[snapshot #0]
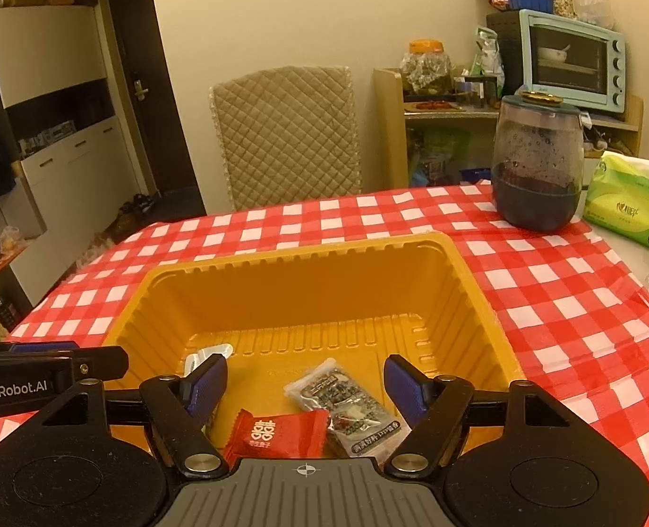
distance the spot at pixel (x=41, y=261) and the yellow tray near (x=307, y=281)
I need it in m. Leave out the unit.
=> 2.19
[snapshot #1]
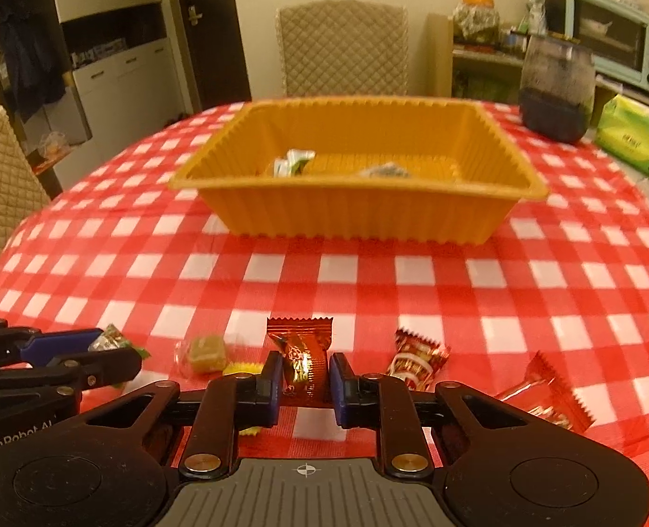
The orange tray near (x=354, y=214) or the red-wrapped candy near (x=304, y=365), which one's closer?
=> red-wrapped candy
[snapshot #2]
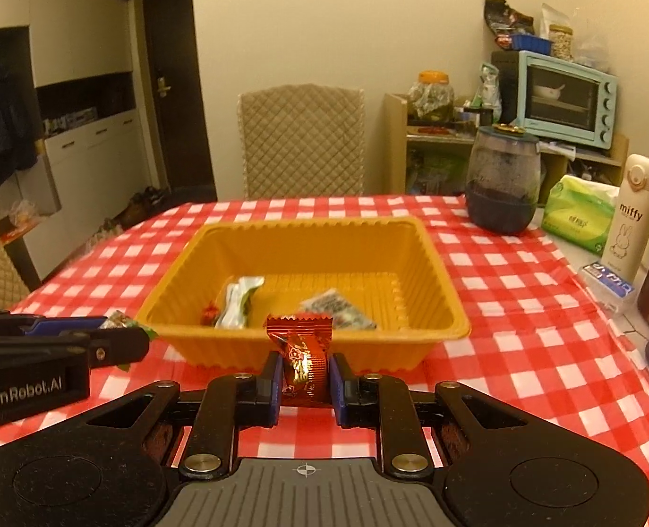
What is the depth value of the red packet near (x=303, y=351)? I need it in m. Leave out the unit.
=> 0.13
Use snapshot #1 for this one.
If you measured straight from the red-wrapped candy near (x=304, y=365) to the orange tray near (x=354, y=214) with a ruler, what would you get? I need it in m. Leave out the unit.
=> 0.15
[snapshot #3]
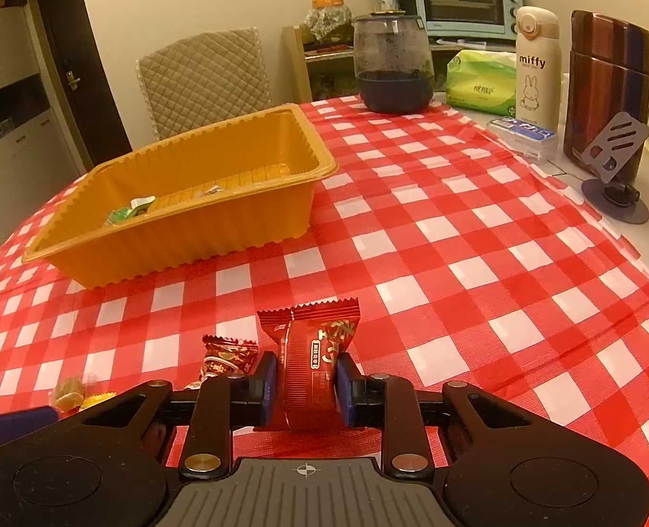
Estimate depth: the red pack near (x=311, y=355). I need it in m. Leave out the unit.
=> 0.13
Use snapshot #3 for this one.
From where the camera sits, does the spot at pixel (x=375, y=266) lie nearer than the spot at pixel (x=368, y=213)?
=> Yes
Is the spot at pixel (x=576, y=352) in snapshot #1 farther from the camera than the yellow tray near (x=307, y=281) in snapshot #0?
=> No
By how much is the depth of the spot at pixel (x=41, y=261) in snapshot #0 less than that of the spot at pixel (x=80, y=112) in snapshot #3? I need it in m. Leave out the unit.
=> 0.74
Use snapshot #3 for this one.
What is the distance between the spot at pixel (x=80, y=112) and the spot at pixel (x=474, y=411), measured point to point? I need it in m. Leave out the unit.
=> 3.49
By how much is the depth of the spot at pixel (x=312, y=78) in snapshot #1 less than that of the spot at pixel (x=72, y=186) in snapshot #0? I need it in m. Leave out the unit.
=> 0.89
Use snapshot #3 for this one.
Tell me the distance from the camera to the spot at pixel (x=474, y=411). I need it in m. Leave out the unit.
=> 0.07
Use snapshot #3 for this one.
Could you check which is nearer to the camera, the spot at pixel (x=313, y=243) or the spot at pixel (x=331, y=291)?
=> spot at pixel (x=331, y=291)
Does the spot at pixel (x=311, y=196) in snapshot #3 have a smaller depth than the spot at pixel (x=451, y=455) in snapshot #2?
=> No
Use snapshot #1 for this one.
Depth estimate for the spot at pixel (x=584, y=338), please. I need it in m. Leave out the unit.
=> 0.19
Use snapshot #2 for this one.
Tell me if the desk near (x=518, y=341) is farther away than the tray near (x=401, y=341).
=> Yes
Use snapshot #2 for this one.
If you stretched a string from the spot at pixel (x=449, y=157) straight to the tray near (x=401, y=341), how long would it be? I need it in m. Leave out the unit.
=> 1.31
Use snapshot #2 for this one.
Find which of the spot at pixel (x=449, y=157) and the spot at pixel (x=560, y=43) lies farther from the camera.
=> spot at pixel (x=449, y=157)
